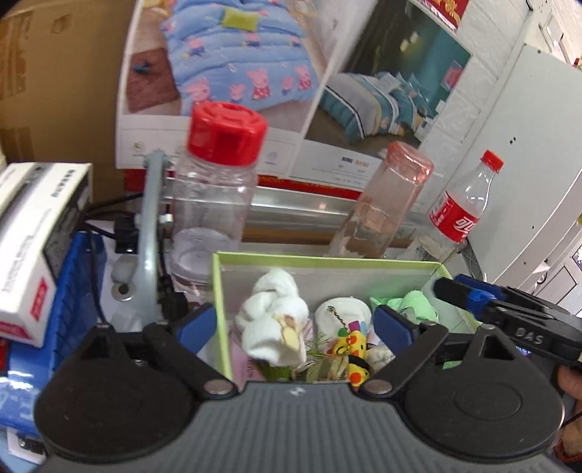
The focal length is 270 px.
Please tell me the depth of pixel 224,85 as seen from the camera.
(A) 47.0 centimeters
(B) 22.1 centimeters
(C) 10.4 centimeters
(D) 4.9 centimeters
(B) 22.1 centimeters
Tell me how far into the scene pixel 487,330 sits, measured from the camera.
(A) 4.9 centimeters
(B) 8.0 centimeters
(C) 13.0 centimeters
(B) 8.0 centimeters
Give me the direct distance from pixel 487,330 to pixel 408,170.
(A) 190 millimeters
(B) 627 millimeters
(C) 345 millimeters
(A) 190 millimeters
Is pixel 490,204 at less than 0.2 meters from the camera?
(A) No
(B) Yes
(A) No
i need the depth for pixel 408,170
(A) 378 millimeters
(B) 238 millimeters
(B) 238 millimeters
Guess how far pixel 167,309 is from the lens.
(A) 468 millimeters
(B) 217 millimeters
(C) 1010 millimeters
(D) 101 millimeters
(B) 217 millimeters
